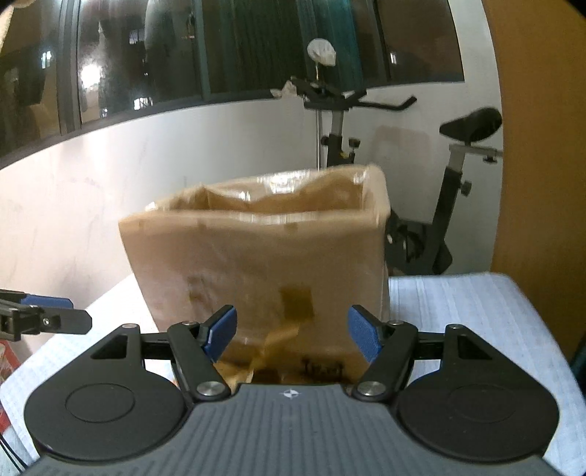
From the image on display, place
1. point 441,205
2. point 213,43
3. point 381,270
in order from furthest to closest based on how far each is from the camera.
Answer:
point 213,43
point 441,205
point 381,270

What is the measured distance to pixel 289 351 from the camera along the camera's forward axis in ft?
0.866

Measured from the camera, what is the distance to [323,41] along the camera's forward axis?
1292 mm

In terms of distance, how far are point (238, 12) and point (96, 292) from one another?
1.677 metres

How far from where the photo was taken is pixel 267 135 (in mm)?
1343

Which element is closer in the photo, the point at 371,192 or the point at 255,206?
the point at 371,192

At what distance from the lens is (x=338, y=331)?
0.767 ft

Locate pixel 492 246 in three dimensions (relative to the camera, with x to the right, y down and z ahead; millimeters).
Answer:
(831, 13, 922)

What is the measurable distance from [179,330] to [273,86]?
162.5 centimetres

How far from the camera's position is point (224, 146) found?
1.222m

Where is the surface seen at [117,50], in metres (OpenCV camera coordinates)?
(-0.858, -0.944, 0.875)

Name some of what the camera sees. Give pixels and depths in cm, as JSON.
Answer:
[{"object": "plastic liner", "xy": [278, 190], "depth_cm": 38.8}]

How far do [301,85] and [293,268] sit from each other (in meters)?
1.133

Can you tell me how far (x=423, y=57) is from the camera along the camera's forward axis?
947 mm

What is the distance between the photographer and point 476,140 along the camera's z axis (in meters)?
0.670

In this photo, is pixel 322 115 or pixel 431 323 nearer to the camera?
pixel 431 323

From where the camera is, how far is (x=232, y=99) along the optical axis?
1.254 m

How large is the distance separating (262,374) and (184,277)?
0.475 feet
